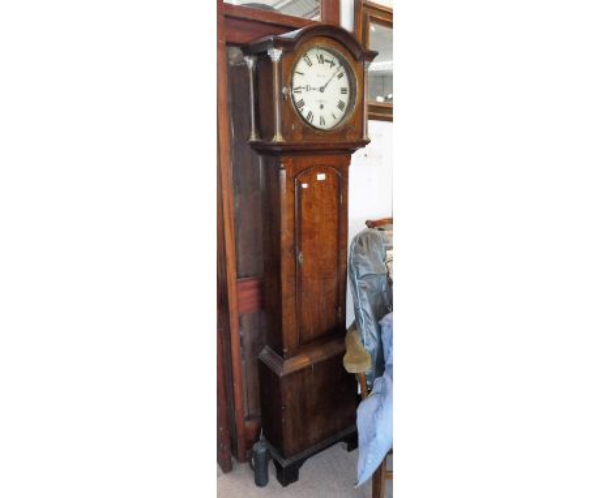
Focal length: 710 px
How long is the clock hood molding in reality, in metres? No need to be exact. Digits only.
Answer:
0.5
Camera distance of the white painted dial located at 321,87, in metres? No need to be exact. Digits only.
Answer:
2.8
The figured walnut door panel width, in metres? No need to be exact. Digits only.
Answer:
0.2
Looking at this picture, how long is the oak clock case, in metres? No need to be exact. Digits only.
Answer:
1.9
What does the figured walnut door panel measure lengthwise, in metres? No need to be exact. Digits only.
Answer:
0.7
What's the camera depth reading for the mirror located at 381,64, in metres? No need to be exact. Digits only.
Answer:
3.3
